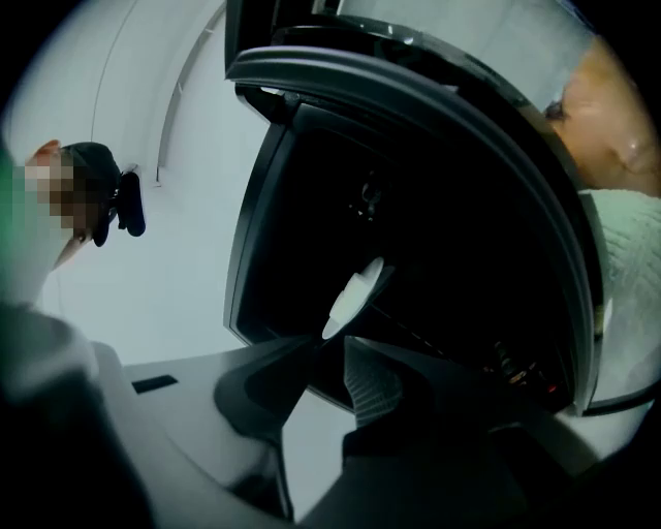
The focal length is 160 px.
Q: I need to know if the spot at pixel (259, 247) is closer than 43 cm to the camera. Answer yes or no.
A: yes
Q: I need to know if the spot at pixel (270, 177) is closer than 5 cm to the camera. Answer yes or no.
A: no
Q: I need to know if the spot at pixel (189, 320) is closer than 100 cm to the camera. Answer yes or no.
A: yes
Q: I need to know if the spot at pixel (241, 223) is closer than 20 cm to the camera. Answer yes or no.
A: yes
